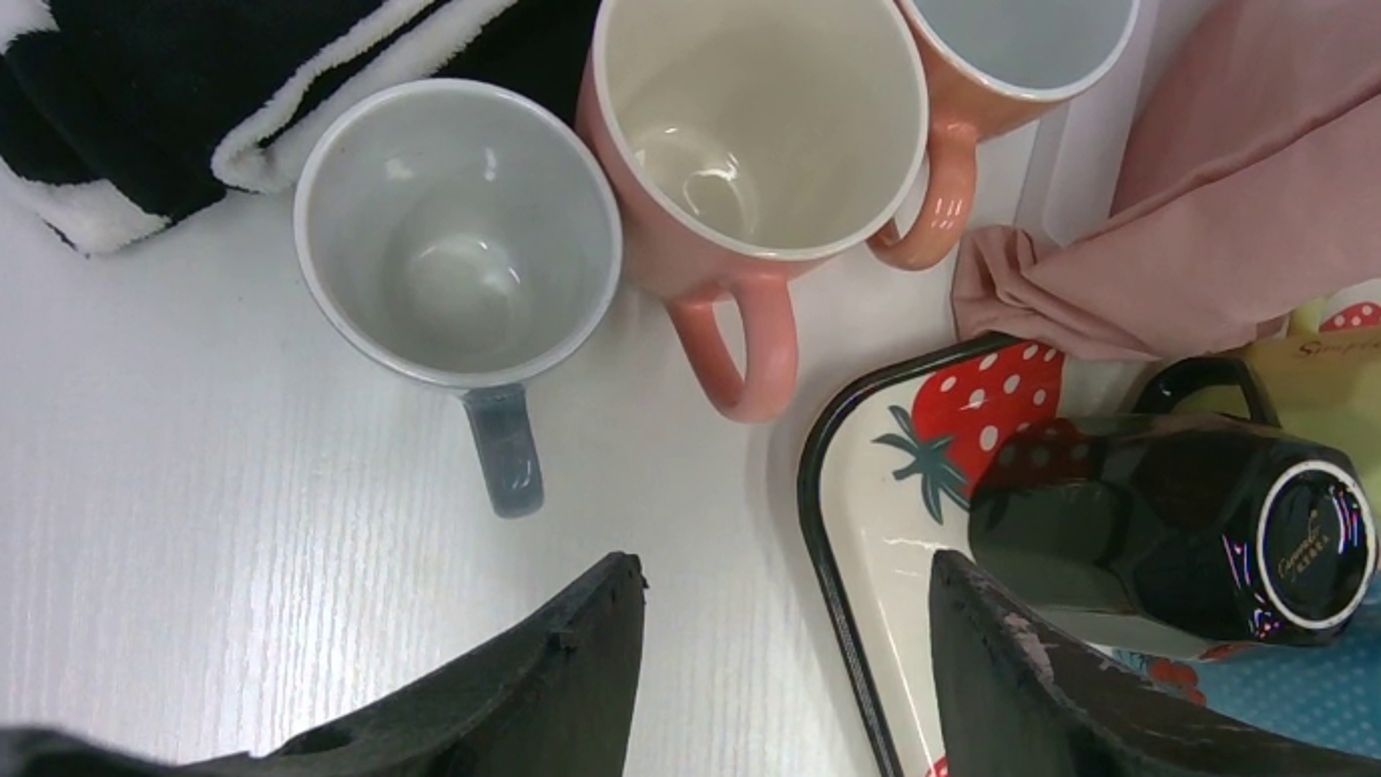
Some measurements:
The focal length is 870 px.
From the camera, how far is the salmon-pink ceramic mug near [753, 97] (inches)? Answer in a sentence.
The salmon-pink ceramic mug near [753, 97] has a depth from the camera of 10.3 in.

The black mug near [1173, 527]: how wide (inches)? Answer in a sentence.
To fit around the black mug near [1173, 527], the fingers should spread 4.9 in.

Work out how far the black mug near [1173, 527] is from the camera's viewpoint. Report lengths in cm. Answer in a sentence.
The black mug near [1173, 527] has a depth from the camera of 24.3 cm.

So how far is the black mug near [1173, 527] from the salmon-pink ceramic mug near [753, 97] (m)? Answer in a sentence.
The black mug near [1173, 527] and the salmon-pink ceramic mug near [753, 97] are 0.176 m apart.

